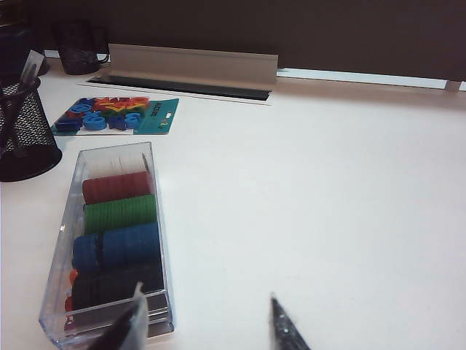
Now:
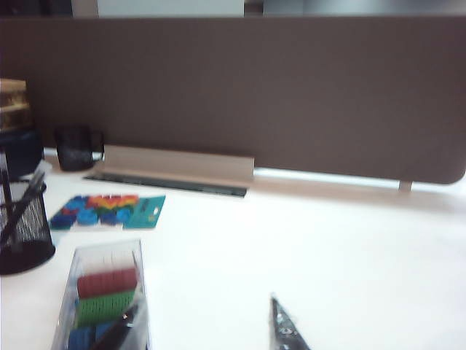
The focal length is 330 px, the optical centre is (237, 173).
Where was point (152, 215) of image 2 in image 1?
[165, 119]
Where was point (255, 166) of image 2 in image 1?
[279, 66]
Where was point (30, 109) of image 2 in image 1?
[23, 4]
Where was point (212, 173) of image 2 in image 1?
[230, 75]
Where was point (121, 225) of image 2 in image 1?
[131, 130]
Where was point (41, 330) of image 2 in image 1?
[48, 236]
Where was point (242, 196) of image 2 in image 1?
[265, 100]
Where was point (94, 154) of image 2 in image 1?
[98, 55]
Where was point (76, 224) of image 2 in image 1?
[82, 128]
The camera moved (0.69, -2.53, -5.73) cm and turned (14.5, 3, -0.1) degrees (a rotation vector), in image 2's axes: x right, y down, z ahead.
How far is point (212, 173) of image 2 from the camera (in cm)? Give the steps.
Match in image 1: (230, 75)
Lens distortion: small
Corrected for the turn = (230, 75) rotated by (-14.5, -3, 0.1) degrees = (213, 161)
Disparity in y = 161 - 173 = -12 px
Pixels from centre = 161 - 173 = -12 px
Depth = (focal length * move down - pixels from centre * move ahead) / disparity = (330 * (-2.53) - (-12) * (-5.73)) / (-12) = (-834.9 - 68.76) / (-12) = -903.66 / (-12) = 75.3 cm
